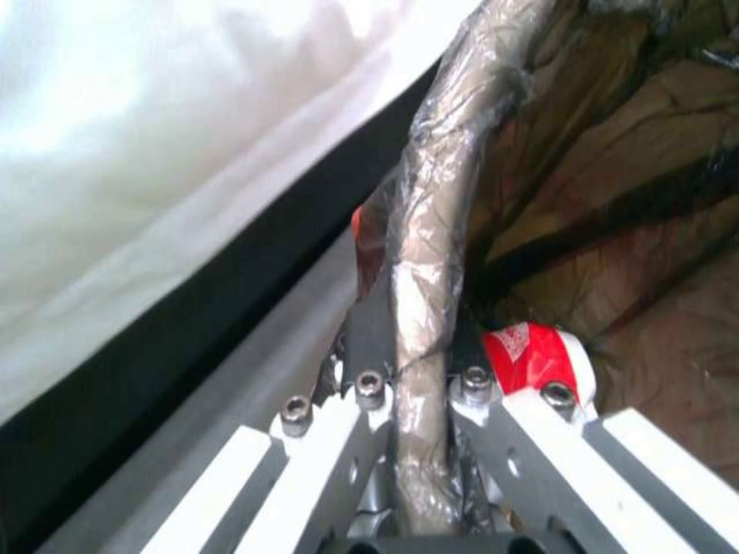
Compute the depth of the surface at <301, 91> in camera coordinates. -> I'd say 21.8 centimetres.
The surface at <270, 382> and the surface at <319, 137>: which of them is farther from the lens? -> The surface at <270, 382>, I'd say.
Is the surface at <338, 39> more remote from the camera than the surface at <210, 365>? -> no
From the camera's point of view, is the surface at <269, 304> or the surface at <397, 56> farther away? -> That would be the surface at <269, 304>.
